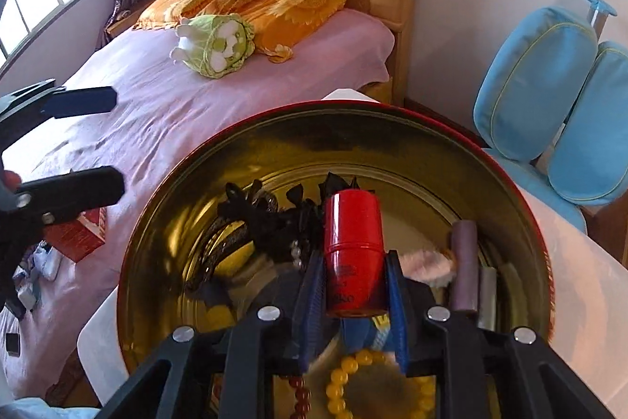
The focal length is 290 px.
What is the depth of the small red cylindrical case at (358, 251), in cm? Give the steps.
Actual span ≈ 2.4 cm
Edges: (324, 254), (384, 250)
Span in pixels = √((384 − 324)² + (254 − 250)²) = 60 px
Distance from the camera = focal length × actual span / span in pixels = 290 × 2.4 / 60 = 11.6 cm
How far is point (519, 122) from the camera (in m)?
0.558
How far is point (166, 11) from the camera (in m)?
1.105
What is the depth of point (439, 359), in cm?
6.4
